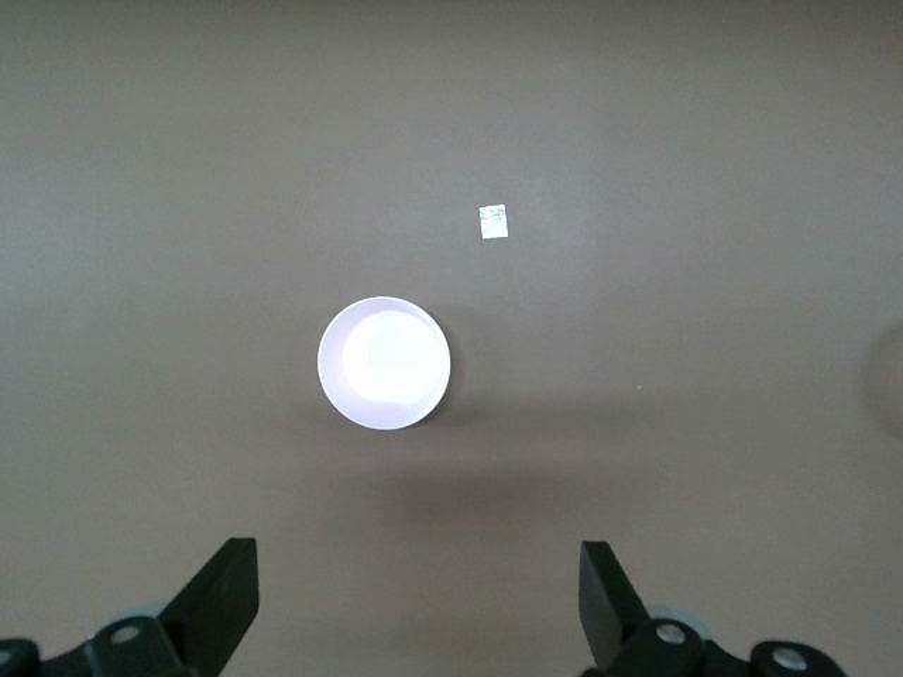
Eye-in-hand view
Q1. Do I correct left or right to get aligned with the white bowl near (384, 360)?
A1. left

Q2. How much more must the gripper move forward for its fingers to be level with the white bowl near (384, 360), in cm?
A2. about 37.2 centimetres

